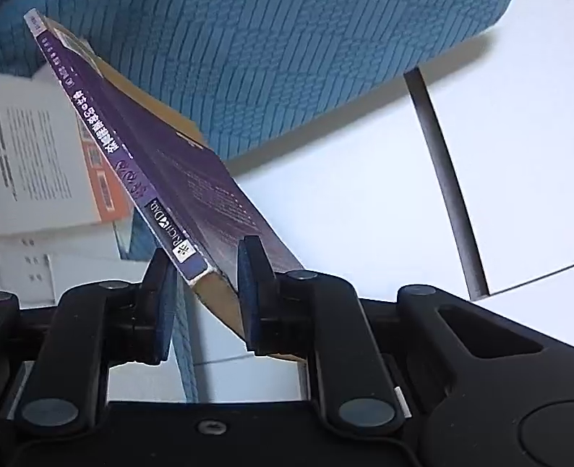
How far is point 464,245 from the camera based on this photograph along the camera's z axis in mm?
668

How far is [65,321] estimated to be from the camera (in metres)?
0.086

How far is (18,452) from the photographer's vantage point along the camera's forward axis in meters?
0.056

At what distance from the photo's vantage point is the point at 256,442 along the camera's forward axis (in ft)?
0.206

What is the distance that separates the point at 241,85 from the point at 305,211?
0.224 m

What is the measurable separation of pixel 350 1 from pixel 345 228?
31.1cm

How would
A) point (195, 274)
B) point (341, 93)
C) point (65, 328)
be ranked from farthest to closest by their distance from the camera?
1. point (341, 93)
2. point (195, 274)
3. point (65, 328)

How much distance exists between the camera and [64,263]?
480 mm

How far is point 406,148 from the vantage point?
72.6 cm

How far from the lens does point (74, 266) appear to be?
493 millimetres

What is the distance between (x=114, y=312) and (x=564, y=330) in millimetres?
626

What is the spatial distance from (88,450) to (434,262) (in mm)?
655

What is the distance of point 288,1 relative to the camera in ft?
1.653

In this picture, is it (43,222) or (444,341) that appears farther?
(43,222)

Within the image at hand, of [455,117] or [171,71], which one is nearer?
[171,71]

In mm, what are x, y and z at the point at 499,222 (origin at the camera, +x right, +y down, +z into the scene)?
(270, -5, 655)

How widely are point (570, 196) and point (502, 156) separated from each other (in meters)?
0.108

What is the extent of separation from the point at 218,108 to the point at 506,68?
404mm

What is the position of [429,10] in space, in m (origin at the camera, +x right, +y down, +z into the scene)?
(0.169, -0.244, 0.568)

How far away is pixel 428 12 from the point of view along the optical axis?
1.870 ft

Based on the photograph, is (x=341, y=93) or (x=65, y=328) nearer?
(x=65, y=328)

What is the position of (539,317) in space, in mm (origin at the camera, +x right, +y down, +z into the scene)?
(308, 113, 609)

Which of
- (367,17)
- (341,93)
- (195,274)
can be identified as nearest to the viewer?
(195,274)
